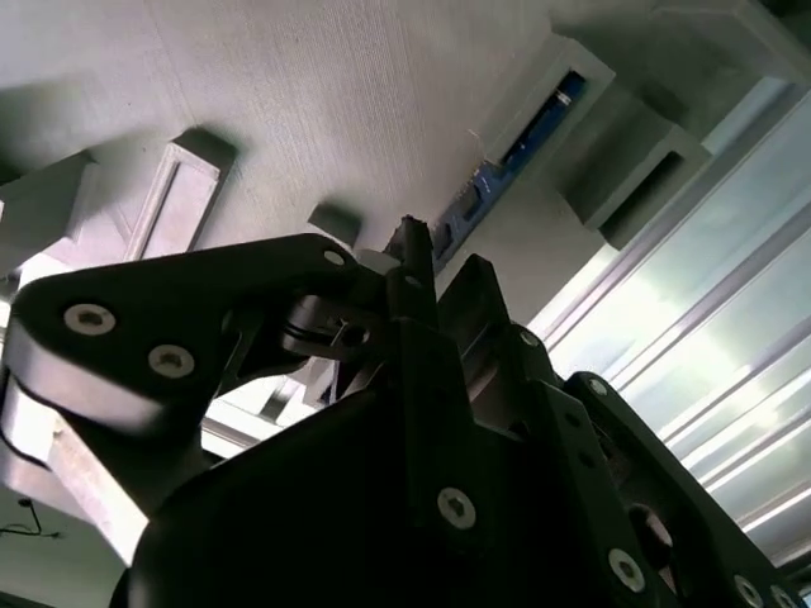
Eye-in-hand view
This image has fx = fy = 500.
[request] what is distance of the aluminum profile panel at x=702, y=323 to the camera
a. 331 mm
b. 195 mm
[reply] b.
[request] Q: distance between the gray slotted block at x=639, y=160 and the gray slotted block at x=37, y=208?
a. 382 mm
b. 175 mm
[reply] b.
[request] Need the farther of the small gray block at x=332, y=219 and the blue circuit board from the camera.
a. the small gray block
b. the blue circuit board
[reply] a.
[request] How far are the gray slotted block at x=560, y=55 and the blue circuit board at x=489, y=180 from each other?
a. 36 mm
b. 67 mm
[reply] a.
